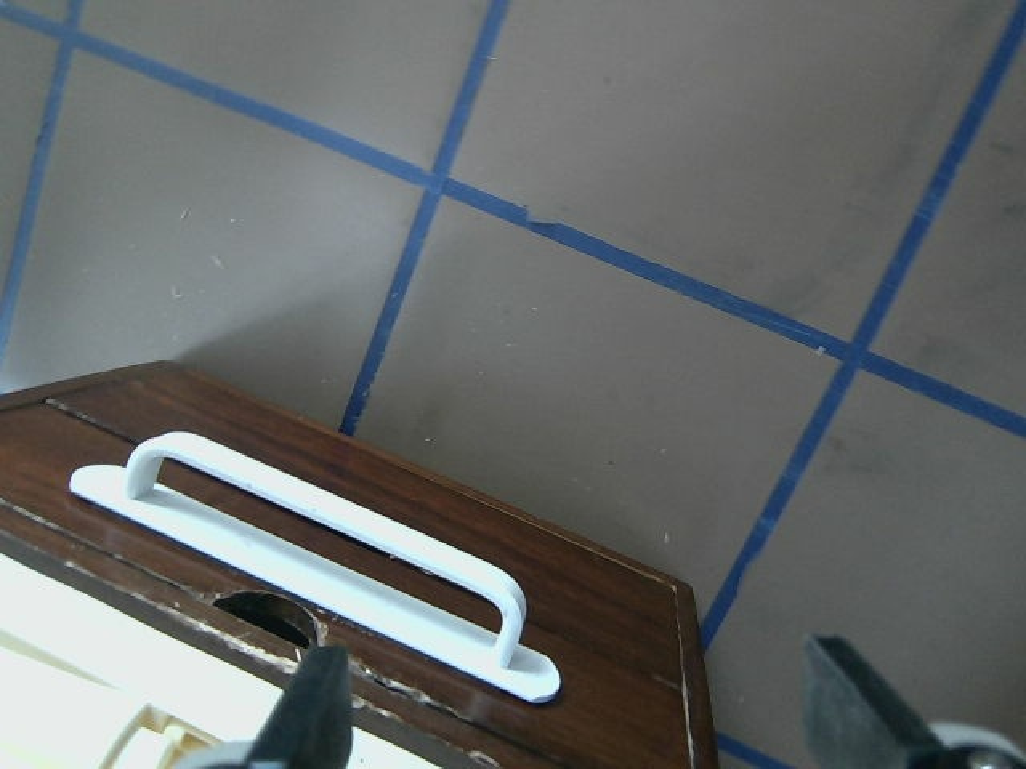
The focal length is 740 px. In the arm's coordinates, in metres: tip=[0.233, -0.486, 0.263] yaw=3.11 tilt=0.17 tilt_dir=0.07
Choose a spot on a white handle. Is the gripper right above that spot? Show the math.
White handle: pixel (130, 489)
Spot straight below the gripper: (623, 431)
Gap right in the picture ~ -0.185 m
Gap up in the picture ~ 0.005 m (measured in the arm's xy plane; from this camera angle, the point appears below the landing spot)
Picture right, in the arm's axes = (cos(yaw), sin(yaw)) = (cos(3.11), sin(3.11)) = (-1.000, 0.032)
Picture up, in the arm's axes = (-sin(yaw), cos(yaw)) = (-0.032, -1.000)
Move = gap right * picture right + gap up * picture up = -0.185 * (-1.000, 0.032) + 0.005 * (-0.032, -1.000) = (0.185, -0.011) m
Goal = tip + move = (0.233, -0.486) + (0.185, -0.011) = (0.418, -0.497) m
Length of the move = sqrt(0.185**2 + (-0.011)**2) = 0.185 m
Lined up (within 0.02 m)? 0.185 >= 0.02, so no
